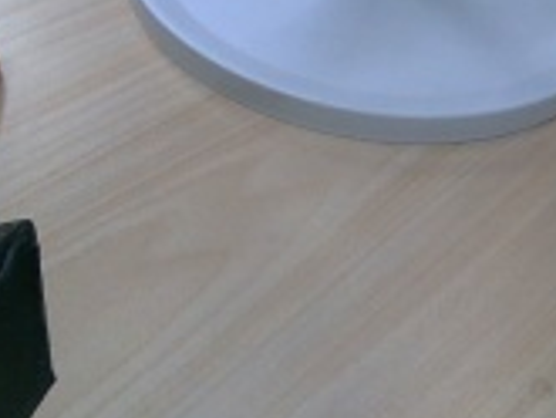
the spot at pixel [362, 96] distance from lens (cm): 24.0
Euclidean distance the spot at pixel [362, 96] to the spot at pixel [143, 133] (cm): 7.3
the spot at pixel [193, 136] depth estimate (cm): 23.9
distance camera to the spot at pixel [443, 227] (cm): 22.2
3D dist the spot at pixel [443, 227] to the spot at pixel [436, 42] (cm): 7.6
